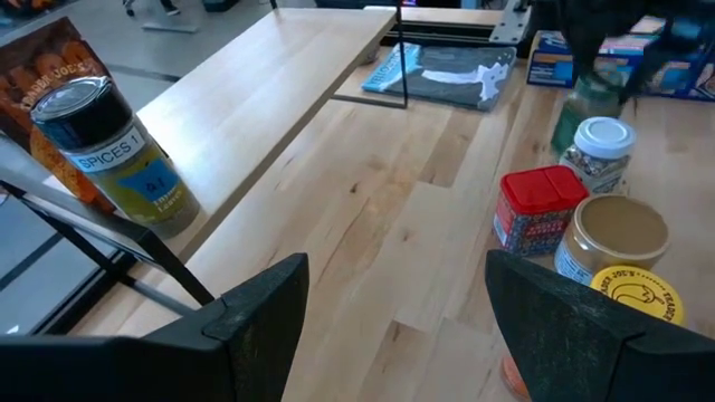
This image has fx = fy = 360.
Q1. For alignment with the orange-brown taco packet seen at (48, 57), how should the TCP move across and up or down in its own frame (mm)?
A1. left: 214 mm, then up: 65 mm

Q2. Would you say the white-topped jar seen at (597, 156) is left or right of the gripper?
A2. right

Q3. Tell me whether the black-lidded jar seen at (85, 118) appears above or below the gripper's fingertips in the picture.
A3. above

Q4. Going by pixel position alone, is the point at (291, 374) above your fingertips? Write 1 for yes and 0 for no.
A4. 0

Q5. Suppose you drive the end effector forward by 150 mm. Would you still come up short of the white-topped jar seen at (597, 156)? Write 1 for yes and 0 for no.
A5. 1

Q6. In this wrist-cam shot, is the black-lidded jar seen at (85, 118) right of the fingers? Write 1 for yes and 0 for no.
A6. 0

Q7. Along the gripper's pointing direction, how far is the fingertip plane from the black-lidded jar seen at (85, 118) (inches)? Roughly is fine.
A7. ~4 in

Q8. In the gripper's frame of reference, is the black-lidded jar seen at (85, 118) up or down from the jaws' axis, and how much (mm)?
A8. up: 33 mm

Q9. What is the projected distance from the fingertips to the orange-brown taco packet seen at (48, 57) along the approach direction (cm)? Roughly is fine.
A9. ~15 cm

